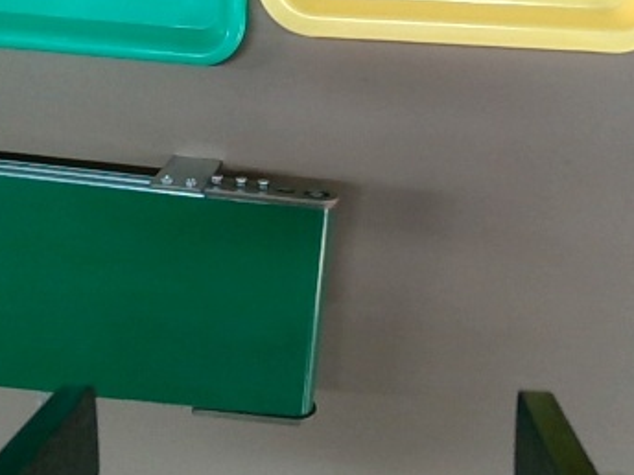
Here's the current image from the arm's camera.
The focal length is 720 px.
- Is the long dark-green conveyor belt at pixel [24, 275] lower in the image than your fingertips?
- no
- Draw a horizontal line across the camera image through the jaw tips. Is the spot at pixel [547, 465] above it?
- no
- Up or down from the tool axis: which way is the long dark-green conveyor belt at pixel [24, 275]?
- down
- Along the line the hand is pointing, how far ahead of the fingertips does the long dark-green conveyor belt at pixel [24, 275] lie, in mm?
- 285 millimetres
